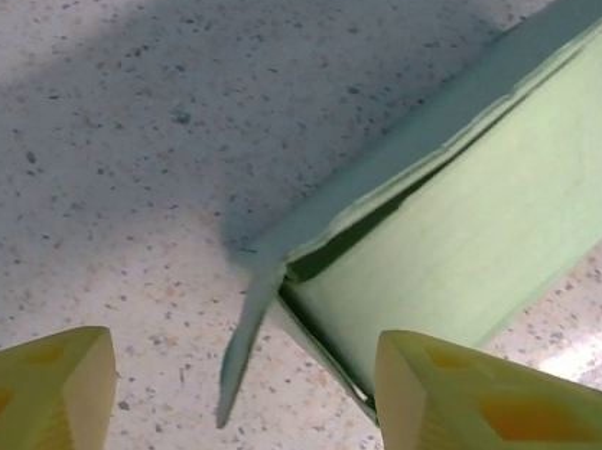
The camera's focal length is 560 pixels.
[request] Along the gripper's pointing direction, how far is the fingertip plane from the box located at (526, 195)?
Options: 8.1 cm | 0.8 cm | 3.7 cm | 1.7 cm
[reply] 3.7 cm
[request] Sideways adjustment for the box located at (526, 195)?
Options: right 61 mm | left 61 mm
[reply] right 61 mm
